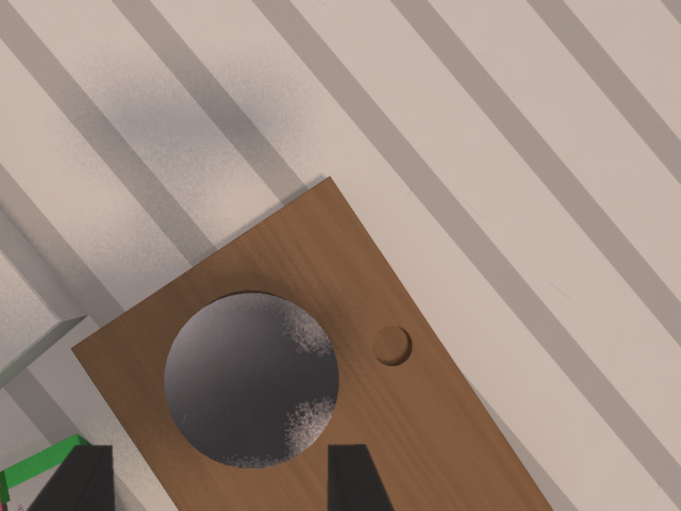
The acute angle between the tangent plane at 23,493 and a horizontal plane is 33°.
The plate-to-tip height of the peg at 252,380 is 5 cm.
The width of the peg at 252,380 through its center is 5 cm.
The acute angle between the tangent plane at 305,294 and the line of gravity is 90°.
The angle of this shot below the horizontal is 82°.
